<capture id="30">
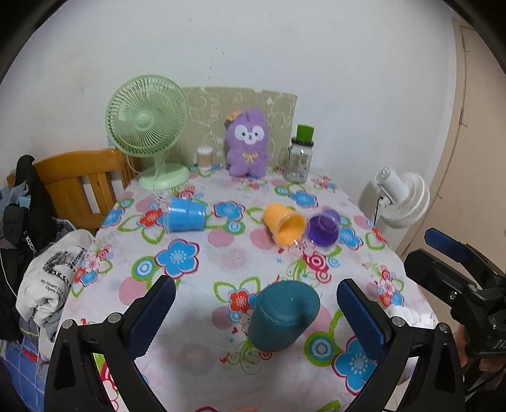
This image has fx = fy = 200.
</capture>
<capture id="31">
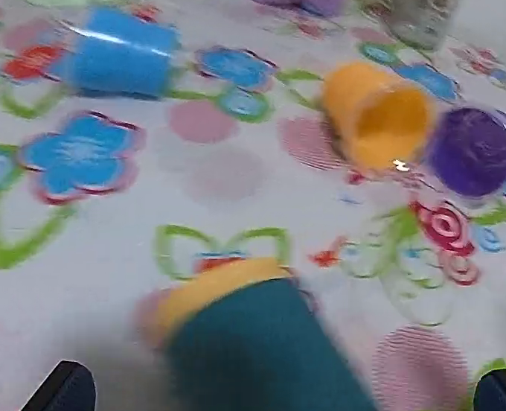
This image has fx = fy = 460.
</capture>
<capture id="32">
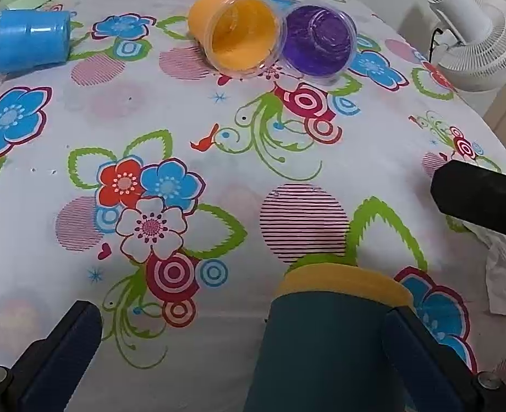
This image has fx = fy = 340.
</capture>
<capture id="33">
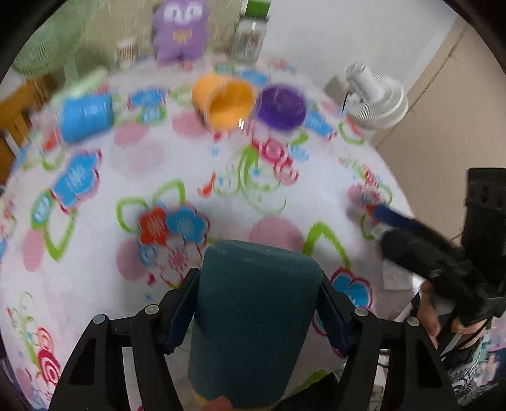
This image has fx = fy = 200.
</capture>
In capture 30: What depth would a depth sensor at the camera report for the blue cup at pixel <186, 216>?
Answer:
approx. 356 millimeters
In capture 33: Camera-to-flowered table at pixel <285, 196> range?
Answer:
approx. 209 millimeters
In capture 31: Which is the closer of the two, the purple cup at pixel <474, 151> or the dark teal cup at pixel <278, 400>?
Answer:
the dark teal cup
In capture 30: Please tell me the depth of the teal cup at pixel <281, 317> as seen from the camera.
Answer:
approx. 156 millimeters
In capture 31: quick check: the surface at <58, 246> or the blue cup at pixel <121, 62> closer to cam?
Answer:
the surface at <58, 246>
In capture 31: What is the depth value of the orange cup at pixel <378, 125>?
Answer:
approx. 357 millimeters
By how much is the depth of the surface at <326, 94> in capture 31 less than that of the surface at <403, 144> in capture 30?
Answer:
386 millimeters
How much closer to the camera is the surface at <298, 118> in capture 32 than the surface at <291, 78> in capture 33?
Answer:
109 millimeters
